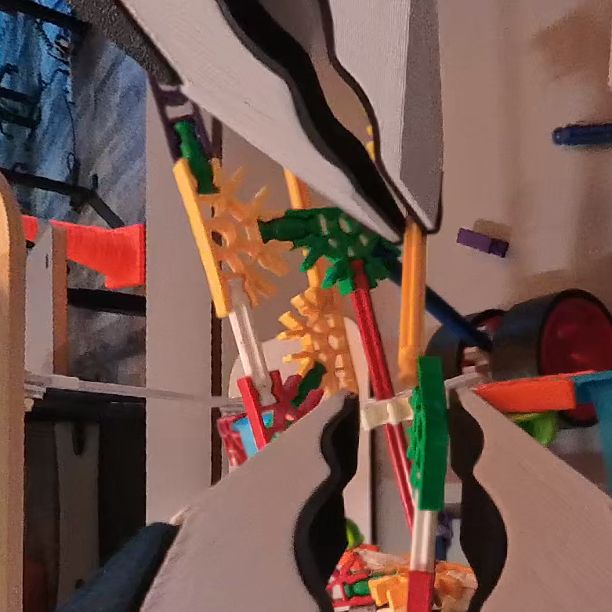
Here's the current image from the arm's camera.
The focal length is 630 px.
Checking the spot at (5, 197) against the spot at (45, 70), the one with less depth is the spot at (5, 197).
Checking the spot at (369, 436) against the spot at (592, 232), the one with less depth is the spot at (592, 232).
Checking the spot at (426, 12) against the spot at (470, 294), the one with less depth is the spot at (426, 12).
